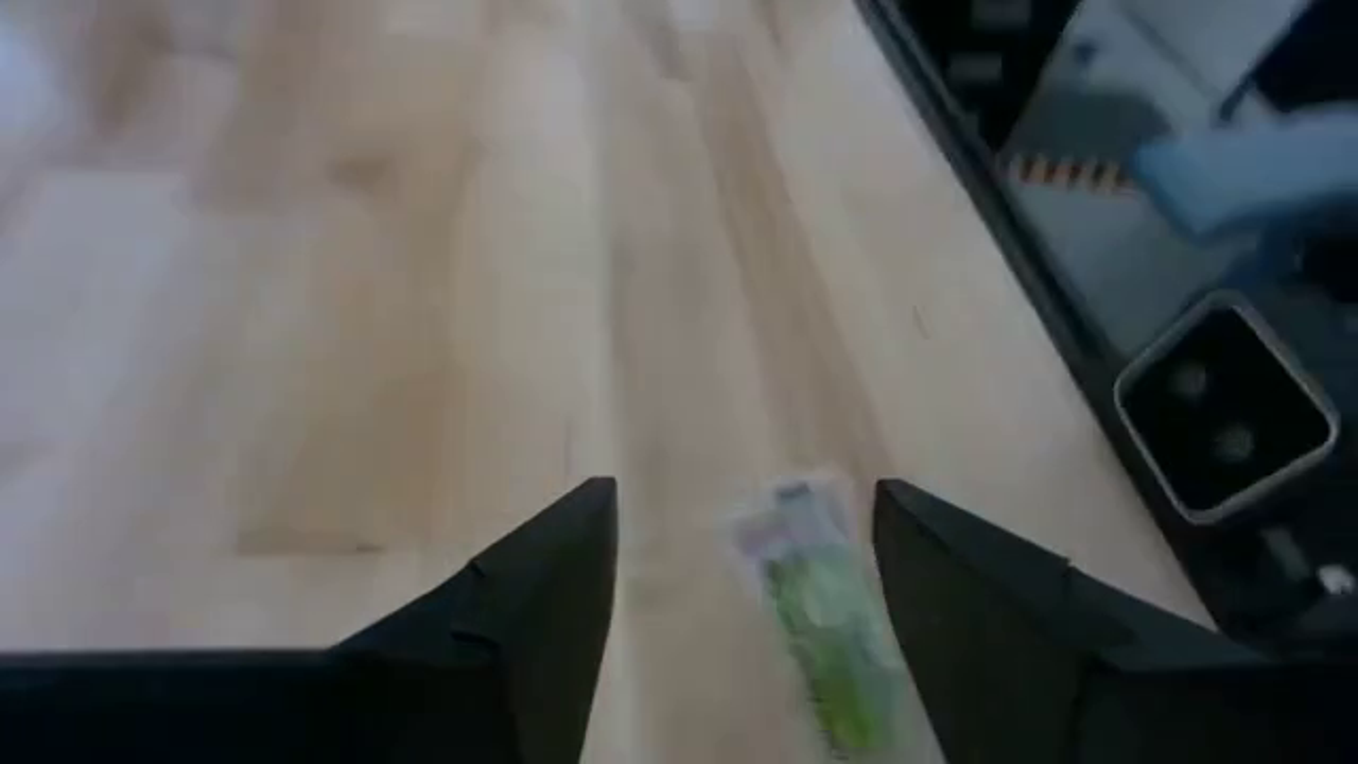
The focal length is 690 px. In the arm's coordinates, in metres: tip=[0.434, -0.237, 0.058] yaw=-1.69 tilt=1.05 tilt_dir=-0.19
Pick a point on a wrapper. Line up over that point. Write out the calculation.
Wrapper: pixel (817, 605)
Going straight down, the gripper lands at: (699, 636)
Offset right in the picture ≈ 0.027 m
Offset up in the picture ≈ 0.007 m
Picture right, in the arm's axes = (cos(yaw), sin(yaw)) = (cos(-1.69), sin(-1.69)) = (-0.119, -0.993)
Picture up, in the arm's axes = (-sin(yaw), cos(yaw)) = (0.993, -0.119)
Move = offset right × picture right + offset up × picture up = 0.027 × (-0.119, -0.993) + 0.007 × (0.993, -0.119) = (0.004, -0.028) m
Target = tip + move = (0.434, -0.237) + (0.004, -0.028) = (0.438, -0.265) m
Length of the move = √(0.004² + (-0.028)²) = 0.028 m
Lined up before the move (within 0.02 m)? 0.028 ≥ 0.02, so no
